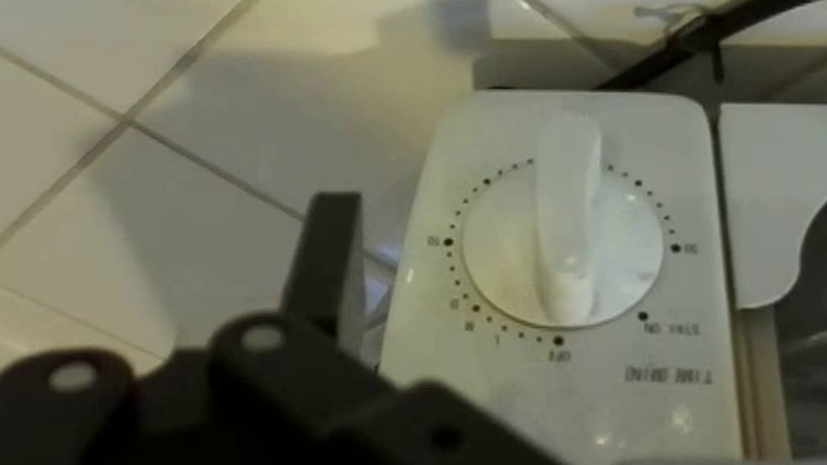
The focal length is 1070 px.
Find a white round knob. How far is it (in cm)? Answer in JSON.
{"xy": [565, 255], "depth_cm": 19.1}
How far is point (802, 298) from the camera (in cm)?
20.8
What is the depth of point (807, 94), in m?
0.269
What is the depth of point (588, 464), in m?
0.177
